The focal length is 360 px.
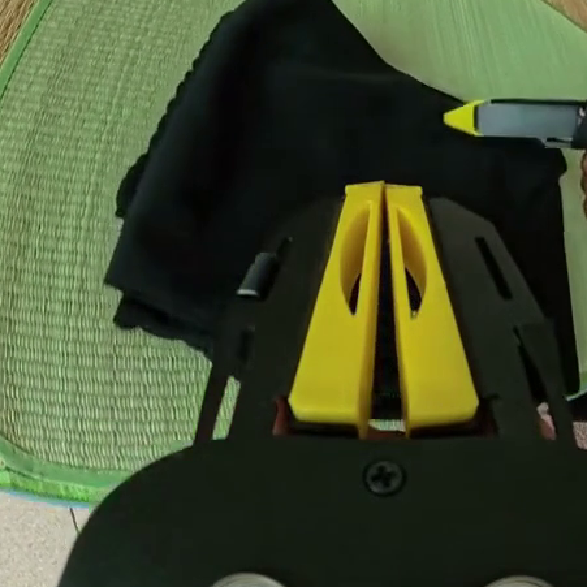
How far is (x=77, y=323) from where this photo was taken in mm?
333

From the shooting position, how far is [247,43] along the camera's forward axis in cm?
31.4

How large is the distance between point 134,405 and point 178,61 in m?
0.38

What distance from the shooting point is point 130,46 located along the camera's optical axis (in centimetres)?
36.9

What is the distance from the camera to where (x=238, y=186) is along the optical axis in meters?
0.33

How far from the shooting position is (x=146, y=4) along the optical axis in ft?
1.23

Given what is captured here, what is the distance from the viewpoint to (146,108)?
373 millimetres

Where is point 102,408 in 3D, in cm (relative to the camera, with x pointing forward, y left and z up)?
(33.2, 18.4, -11.4)

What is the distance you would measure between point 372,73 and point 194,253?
0.29m

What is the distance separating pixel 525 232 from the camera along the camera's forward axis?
1.561 ft

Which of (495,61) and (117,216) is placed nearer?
(117,216)

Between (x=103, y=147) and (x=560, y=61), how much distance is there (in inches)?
42.46

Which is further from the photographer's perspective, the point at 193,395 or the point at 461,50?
the point at 461,50

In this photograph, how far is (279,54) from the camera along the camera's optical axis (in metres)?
0.33

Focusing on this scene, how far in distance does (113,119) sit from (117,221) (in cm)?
11.7

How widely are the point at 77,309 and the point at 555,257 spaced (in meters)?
0.66

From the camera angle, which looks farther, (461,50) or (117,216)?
(461,50)

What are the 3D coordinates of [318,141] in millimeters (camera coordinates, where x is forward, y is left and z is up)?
(354, -22, 155)

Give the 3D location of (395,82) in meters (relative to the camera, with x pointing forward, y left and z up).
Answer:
(0.383, -0.117, 0.256)

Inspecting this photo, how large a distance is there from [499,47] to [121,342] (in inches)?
34.15

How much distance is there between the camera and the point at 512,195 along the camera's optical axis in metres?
0.47
